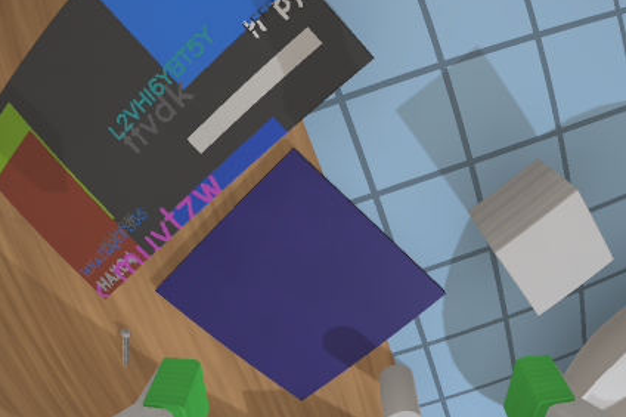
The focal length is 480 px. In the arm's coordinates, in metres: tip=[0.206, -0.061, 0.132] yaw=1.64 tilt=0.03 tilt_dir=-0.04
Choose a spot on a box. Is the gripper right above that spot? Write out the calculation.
Box: at (161, 83)
Spot straight below the gripper: (351, 269)
Offset right in the picture ~ -0.062 m
Offset up in the picture ~ 0.078 m
Picture right, in the arm's axes = (cos(yaw), sin(yaw)) = (cos(1.64), sin(1.64)) = (-0.069, 0.998)
Picture up, in the arm's axes = (-sin(yaw), cos(yaw)) = (-0.998, -0.069)
Move = offset right * picture right + offset up * picture up = -0.062 * (-0.069, 0.998) + 0.078 * (-0.998, -0.069) = (-0.074, -0.067) m
Goal = tip + move = (0.206, -0.061) + (-0.074, -0.067) = (0.132, -0.128) m
Distance to move = sqrt((-0.074)**2 + (-0.067)**2) = 0.100 m
Lined up (within 0.02 m)? 0.100 >= 0.02, so no
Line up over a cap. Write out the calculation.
Cap: at (399, 401)
Spot straight below the gripper: (351, 269)
Offset right in the picture ~ 0.021 m
Offset up in the picture ~ -0.054 m
Picture right, in the arm's axes = (cos(yaw), sin(yaw)) = (cos(1.64), sin(1.64)) = (-0.069, 0.998)
Picture up, in the arm's axes = (-sin(yaw), cos(yaw)) = (-0.998, -0.069)
Move = offset right * picture right + offset up * picture up = 0.021 * (-0.069, 0.998) + (-0.054) * (-0.998, -0.069) = (0.052, 0.025) m
Goal = tip + move = (0.206, -0.061) + (0.052, 0.025) = (0.258, -0.036) m
Distance to move = sqrt(0.052**2 + 0.025**2) = 0.058 m
Already lined up (within 0.02 m)? 0.058 >= 0.02, so no
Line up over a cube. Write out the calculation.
Cube: at (542, 234)
Spot straight below the gripper: (351, 269)
Offset right in the picture ~ 0.062 m
Offset up in the picture ~ 0.031 m
Picture right, in the arm's axes = (cos(yaw), sin(yaw)) = (cos(1.64), sin(1.64)) = (-0.069, 0.998)
Picture up, in the arm's axes = (-sin(yaw), cos(yaw)) = (-0.998, -0.069)
Move = offset right * picture right + offset up * picture up = 0.062 * (-0.069, 0.998) + 0.031 * (-0.998, -0.069) = (-0.035, 0.060) m
Goal = tip + move = (0.206, -0.061) + (-0.035, 0.060) = (0.171, -0.001) m
Distance to move = sqrt((-0.035)**2 + 0.060**2) = 0.069 m
Already lined up (within 0.02 m)? 0.069 >= 0.02, so no
